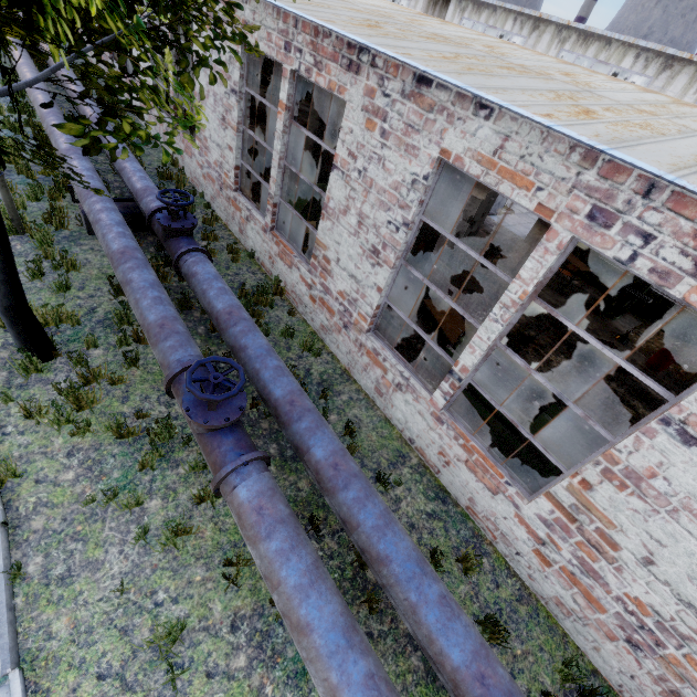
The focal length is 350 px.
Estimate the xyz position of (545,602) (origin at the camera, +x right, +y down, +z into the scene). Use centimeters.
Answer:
(284, 368, 513)

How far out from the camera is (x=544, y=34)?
21240 mm

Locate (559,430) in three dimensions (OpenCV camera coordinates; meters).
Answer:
(3.27, 1.27, 5.48)

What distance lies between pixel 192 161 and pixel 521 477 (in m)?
12.1

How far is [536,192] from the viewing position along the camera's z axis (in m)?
3.77

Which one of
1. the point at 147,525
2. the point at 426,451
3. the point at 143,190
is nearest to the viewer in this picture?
the point at 147,525

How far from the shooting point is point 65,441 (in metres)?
4.98

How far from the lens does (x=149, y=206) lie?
24.7 ft

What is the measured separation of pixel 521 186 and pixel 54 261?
27.6 ft

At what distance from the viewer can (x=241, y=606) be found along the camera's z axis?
4215 millimetres

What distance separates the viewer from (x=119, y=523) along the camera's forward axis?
14.7ft

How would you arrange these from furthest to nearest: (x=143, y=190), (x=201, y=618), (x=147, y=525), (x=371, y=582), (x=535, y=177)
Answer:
(x=143, y=190)
(x=371, y=582)
(x=147, y=525)
(x=201, y=618)
(x=535, y=177)

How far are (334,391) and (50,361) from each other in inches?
187

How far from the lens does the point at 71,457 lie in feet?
15.9

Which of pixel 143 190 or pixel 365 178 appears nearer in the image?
pixel 365 178

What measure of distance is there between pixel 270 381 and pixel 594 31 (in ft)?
88.3

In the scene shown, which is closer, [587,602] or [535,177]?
[535,177]

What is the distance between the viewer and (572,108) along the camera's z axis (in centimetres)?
411

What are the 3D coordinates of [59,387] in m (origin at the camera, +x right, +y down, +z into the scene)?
(-4.49, 0.60, 5.50)

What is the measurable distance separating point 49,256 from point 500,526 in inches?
388

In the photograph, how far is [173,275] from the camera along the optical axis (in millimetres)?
8038

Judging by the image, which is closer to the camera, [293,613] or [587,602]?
[293,613]

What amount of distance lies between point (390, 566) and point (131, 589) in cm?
297
